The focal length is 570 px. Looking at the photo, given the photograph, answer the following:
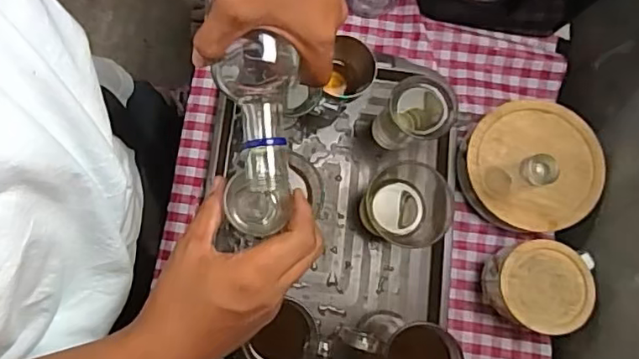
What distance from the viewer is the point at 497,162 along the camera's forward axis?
723 mm

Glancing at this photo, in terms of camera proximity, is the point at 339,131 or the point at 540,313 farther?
the point at 339,131

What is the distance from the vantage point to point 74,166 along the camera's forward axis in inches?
13.29

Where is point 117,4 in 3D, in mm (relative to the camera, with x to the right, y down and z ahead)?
(-530, -460, 1391)

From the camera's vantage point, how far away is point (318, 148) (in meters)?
0.74

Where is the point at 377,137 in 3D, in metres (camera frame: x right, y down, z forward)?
(0.069, -0.056, 0.743)

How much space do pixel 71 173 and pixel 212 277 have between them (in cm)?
11.1

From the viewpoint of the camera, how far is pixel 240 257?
356mm

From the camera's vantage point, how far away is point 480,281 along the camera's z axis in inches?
29.31

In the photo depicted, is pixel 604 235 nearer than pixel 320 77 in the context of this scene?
No

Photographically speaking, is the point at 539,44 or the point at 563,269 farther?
the point at 539,44

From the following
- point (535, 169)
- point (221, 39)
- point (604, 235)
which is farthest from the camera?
point (604, 235)

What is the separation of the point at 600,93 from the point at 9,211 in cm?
72.6

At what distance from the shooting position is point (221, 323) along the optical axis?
1.170 ft

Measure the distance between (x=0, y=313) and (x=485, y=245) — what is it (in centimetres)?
57.3

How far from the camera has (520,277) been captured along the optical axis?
67.6 cm

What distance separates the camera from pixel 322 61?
36.6cm

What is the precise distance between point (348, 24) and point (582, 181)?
338mm

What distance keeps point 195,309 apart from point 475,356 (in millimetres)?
475

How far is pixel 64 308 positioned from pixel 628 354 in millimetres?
556

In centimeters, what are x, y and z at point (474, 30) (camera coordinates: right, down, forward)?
(20.0, -19.9, 78.2)

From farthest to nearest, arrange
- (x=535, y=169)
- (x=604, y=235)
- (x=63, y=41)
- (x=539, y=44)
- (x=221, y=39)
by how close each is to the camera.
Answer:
(x=539, y=44), (x=604, y=235), (x=535, y=169), (x=63, y=41), (x=221, y=39)

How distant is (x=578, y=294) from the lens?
27.07 inches
